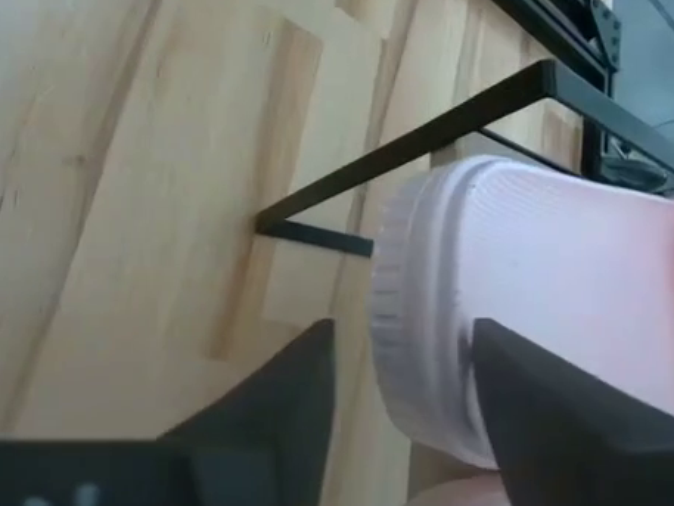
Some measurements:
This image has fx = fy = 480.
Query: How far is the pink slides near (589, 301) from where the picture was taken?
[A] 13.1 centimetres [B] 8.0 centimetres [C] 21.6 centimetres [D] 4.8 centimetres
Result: [A]
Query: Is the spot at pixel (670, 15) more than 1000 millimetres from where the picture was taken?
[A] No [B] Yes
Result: [B]
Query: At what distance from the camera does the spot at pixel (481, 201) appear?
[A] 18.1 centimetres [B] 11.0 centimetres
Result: [B]
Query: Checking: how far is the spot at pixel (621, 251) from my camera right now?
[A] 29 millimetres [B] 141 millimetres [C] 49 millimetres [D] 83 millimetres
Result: [B]
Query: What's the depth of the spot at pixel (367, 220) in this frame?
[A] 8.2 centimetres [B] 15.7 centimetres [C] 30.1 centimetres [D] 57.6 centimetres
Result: [C]
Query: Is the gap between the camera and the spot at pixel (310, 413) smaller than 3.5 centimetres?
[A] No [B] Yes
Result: [A]
